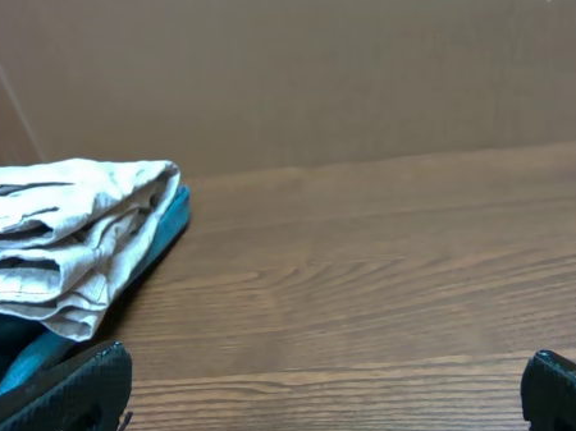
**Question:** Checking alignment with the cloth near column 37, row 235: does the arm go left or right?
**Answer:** left

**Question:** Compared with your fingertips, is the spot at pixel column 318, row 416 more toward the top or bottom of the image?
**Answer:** bottom

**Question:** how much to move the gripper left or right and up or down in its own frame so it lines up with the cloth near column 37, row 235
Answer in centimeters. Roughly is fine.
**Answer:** left 20 centimeters and down 6 centimeters

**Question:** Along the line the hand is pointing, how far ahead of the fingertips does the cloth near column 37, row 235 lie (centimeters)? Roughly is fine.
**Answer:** 17 centimeters

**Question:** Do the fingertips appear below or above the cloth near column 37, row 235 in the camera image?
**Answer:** below

